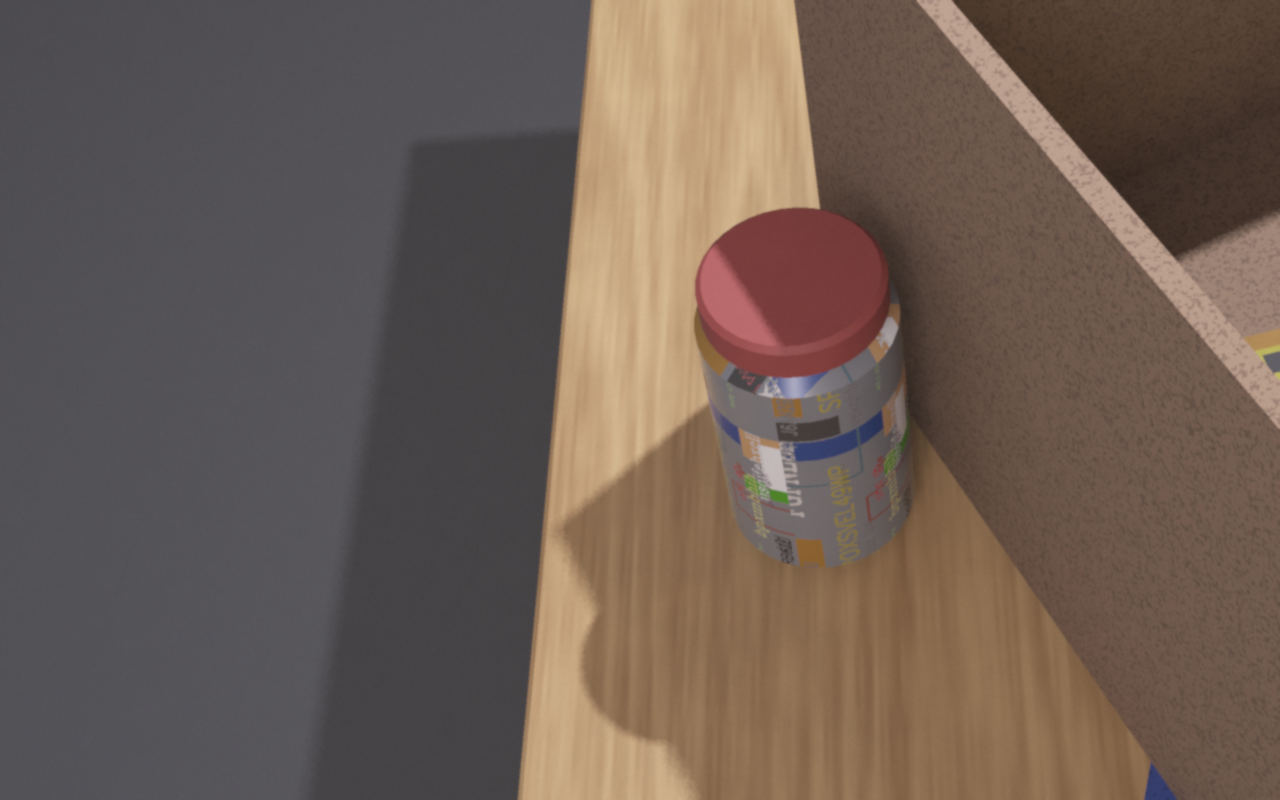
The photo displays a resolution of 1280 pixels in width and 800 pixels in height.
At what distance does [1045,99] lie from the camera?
29.25 inches

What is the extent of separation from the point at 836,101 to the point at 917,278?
64mm

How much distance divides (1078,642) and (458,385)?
1.165 m

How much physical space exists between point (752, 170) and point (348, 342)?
105.4 cm

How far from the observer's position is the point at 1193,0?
29.06 inches

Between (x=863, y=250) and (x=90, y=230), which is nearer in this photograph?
(x=863, y=250)

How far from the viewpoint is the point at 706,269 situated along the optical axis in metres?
0.644

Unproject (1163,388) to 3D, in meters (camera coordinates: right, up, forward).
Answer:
(0.131, 0.003, 0.513)

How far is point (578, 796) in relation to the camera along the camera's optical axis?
67.7cm

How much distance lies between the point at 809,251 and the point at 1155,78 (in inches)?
7.71

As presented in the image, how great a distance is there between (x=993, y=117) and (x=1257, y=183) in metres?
0.282

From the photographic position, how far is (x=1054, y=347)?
0.575 m

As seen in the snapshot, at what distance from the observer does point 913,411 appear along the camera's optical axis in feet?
2.439

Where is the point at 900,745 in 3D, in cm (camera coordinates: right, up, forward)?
(8.5, -11.3, 67.0)

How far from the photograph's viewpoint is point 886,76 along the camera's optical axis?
61.3 cm

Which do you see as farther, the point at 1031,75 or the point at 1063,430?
the point at 1031,75

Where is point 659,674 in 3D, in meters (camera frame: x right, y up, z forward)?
(0.007, -0.093, 0.700)

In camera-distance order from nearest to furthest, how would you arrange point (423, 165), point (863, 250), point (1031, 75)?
point (863, 250) → point (1031, 75) → point (423, 165)

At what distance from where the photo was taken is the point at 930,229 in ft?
2.083

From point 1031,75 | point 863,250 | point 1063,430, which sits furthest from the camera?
point 1031,75

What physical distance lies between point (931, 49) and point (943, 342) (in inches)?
5.23

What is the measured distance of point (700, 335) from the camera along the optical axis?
0.652 meters

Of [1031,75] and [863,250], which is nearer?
[863,250]
